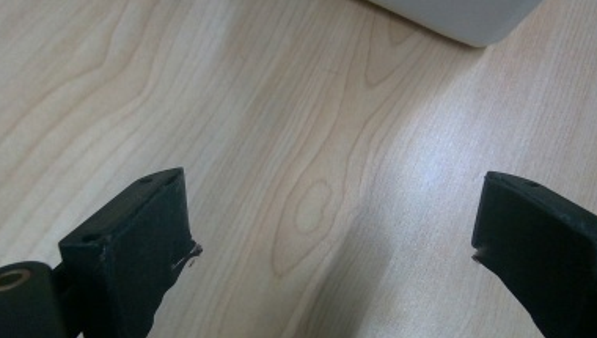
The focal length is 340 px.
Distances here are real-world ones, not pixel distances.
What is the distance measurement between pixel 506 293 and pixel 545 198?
8.3cm

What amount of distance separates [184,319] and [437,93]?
152 millimetres

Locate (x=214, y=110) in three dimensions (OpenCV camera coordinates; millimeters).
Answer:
(-39, -27, 158)

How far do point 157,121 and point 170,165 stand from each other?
0.073ft

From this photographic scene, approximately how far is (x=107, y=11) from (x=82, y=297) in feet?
0.523

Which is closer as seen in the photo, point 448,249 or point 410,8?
point 448,249

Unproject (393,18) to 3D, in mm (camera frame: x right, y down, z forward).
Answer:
(50, -80, 181)

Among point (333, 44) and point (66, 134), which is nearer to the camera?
point (66, 134)

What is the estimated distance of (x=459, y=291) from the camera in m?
0.139

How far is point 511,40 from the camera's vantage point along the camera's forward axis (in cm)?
18.1

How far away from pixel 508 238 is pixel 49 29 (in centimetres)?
21.1

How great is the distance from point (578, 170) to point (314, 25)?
146mm

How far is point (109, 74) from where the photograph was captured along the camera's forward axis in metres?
0.161

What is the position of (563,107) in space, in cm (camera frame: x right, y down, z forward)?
(13.3, -3.1, 17.0)

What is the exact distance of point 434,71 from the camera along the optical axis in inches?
6.77

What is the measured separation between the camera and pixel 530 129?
165mm

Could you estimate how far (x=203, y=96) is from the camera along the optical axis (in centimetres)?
16.0

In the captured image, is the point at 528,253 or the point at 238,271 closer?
the point at 528,253

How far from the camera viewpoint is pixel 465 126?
16.3 centimetres

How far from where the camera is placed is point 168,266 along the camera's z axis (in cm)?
8.6

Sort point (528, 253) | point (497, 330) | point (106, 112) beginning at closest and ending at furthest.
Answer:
point (528, 253), point (497, 330), point (106, 112)

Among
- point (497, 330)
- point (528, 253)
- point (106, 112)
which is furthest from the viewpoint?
point (106, 112)

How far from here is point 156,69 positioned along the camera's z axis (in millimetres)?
163
